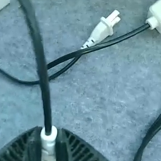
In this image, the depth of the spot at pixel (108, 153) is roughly 9 in.
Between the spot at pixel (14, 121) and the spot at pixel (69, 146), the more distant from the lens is the spot at pixel (14, 121).
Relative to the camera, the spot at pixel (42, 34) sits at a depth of 11 in.
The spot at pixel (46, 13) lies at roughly 11 in from the camera.
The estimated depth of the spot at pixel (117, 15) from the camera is 10 in.
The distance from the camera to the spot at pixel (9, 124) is 10 in.
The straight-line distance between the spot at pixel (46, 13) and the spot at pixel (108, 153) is 7 in.
